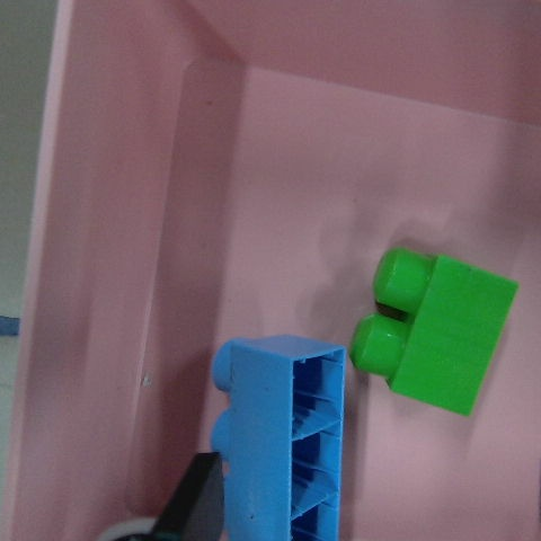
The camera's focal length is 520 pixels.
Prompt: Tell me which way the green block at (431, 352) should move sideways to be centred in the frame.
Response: left

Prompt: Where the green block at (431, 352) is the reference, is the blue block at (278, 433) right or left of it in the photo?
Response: left

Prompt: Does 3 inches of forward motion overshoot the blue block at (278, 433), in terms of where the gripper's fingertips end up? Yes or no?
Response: yes

